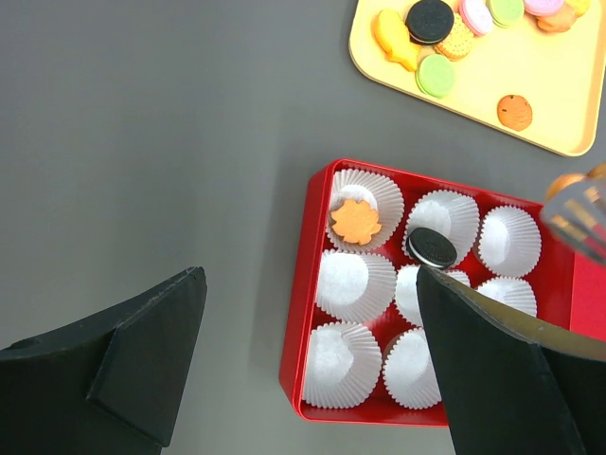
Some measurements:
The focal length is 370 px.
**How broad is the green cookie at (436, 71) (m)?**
About 0.042 meters.

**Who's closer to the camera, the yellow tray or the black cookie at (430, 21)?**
The black cookie.

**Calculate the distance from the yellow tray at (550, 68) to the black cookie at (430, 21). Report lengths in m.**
About 0.170 meters.

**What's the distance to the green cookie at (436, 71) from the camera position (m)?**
About 0.372 meters.

